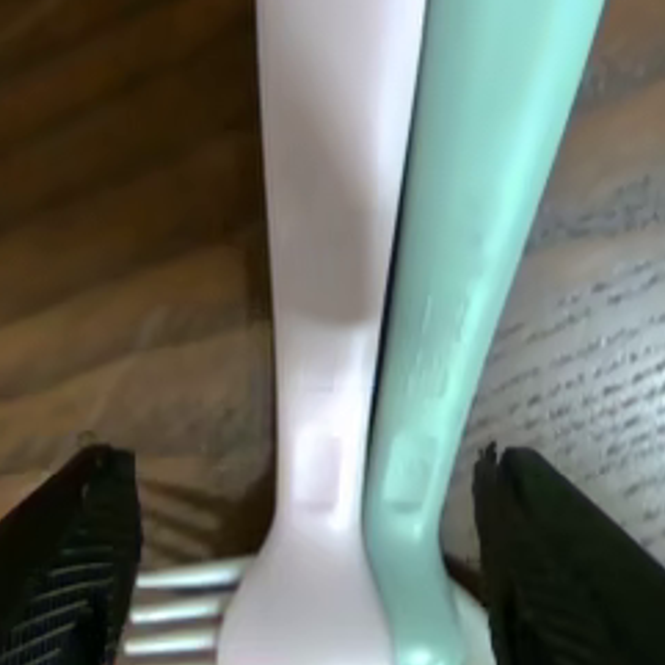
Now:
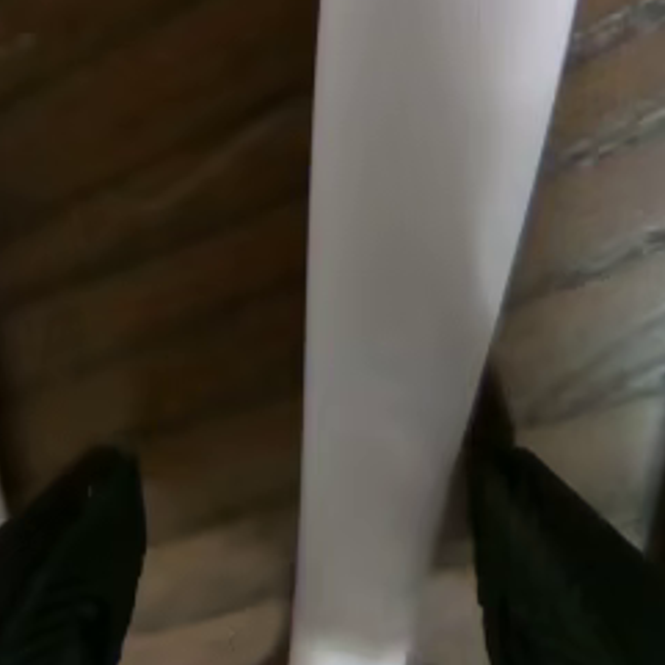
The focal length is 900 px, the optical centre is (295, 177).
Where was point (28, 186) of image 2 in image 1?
out of view
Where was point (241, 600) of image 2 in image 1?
[87, 362]
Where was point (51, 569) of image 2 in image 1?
on the gripper
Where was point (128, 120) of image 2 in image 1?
out of view
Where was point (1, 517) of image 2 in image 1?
out of view
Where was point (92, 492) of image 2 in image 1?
on the gripper
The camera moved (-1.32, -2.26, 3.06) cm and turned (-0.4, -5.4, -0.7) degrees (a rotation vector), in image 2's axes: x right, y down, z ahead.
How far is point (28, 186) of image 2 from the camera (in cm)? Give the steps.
Match in image 1: out of view, so can't triangulate
Depth by eye ≈ 9.4 cm
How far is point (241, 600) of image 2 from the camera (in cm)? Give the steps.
Match in image 1: (87, 362)
Lens distortion: small
Corrected for the turn = (87, 362) rotated by (0.4, 5.4, 0.7) degrees = (173, 350)
Shift in y = 350 - 600 = -250 px
Pixels from centre = 350 - 177 = 173 px
Depth = (focal length * move down - pixels from centre * move ahead) / shift = (900 * (-2.26) - 173 * 3.06) / (-250) = (-2034 - 529.38) / (-250) = -2563.38 / (-250) = 10.3 cm
